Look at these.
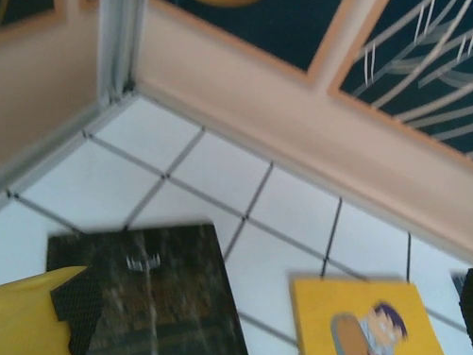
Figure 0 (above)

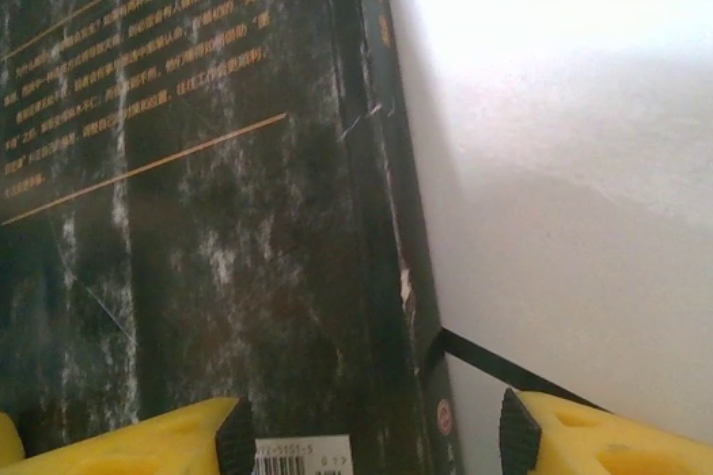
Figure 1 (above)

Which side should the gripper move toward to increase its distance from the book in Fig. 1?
right
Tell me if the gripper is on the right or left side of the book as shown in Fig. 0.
left
